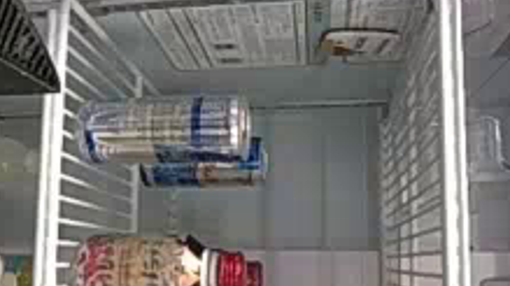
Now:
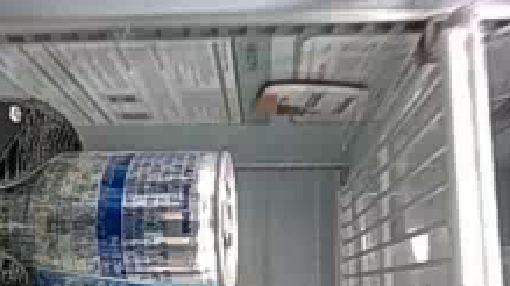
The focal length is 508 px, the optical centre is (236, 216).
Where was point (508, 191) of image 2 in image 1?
out of view
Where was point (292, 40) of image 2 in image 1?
[345, 0]
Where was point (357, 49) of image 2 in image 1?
[389, 4]
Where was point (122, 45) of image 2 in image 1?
[233, 7]
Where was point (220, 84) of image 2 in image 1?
[294, 33]
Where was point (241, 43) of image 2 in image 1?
[311, 2]
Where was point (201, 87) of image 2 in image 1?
[281, 35]
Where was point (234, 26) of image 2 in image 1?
out of view
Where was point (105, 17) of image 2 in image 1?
out of view
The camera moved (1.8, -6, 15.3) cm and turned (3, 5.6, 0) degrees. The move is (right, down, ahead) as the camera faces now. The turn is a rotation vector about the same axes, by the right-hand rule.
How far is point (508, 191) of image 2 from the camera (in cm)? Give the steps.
Same point in image 1: out of view, so can't triangulate
Depth by eye ≈ 52.3 cm
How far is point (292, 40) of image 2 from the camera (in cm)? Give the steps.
Same point in image 1: (345, 0)
Lens distortion: small
With the camera's turn undone = (345, 0) rotated by (-3, -5.6, 0) degrees = (292, 34)
Shift in y = 34 - 40 = -6 px, too small to triangulate
Depth by eye ≈ 26.0 cm
